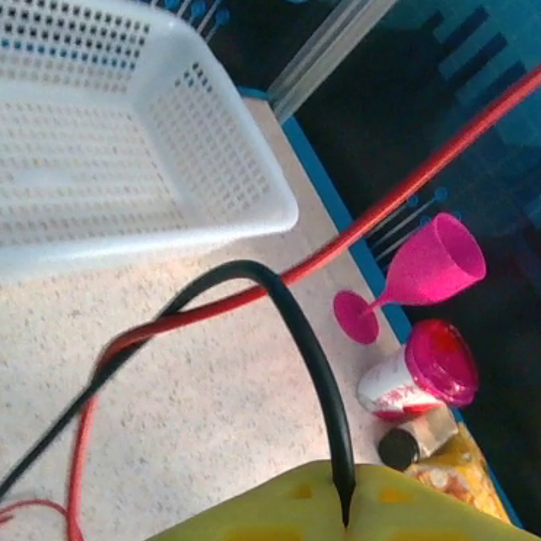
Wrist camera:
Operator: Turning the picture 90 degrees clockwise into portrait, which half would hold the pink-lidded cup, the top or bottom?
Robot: bottom
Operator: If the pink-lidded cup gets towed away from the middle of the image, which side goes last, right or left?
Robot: left
